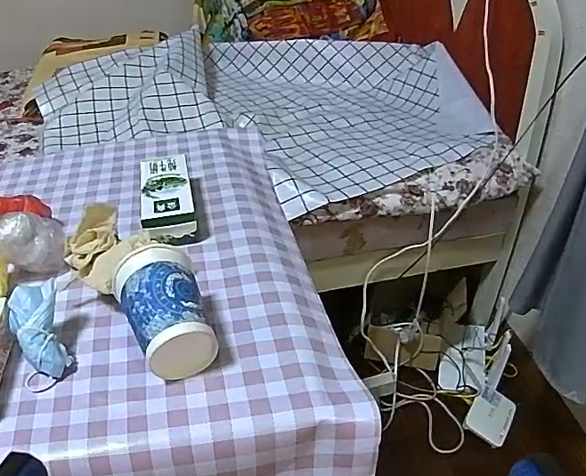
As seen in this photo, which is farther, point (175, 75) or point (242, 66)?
point (242, 66)

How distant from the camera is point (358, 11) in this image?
172.1 cm

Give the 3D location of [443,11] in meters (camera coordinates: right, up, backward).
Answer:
(0.425, 0.652, -1.424)

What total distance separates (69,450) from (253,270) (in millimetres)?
235

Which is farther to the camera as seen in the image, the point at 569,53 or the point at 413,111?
the point at 413,111

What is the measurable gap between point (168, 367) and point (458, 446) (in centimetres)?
102.1

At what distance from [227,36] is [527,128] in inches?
41.79

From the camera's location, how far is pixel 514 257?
1.352m

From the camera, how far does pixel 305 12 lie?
1718 millimetres

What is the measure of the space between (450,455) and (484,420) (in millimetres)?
122

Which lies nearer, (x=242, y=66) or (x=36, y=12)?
(x=242, y=66)

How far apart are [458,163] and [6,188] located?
3.037 ft

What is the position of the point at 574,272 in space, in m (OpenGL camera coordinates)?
(0.508, -0.052, -0.894)

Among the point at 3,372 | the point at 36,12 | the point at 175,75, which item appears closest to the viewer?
the point at 3,372

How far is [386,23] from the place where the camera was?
1.729 m

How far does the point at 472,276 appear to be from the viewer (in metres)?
1.434

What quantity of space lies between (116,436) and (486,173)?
40.82 inches

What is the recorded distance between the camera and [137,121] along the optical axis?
4.182 feet

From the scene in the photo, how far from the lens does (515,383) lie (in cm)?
133.8

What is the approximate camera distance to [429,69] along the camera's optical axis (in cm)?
148.0

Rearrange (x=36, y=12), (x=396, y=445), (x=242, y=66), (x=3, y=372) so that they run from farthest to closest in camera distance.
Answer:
(x=36, y=12), (x=242, y=66), (x=396, y=445), (x=3, y=372)

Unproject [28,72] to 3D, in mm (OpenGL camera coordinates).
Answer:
(-1056, 695, -1965)

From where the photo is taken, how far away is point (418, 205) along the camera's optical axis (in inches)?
44.92
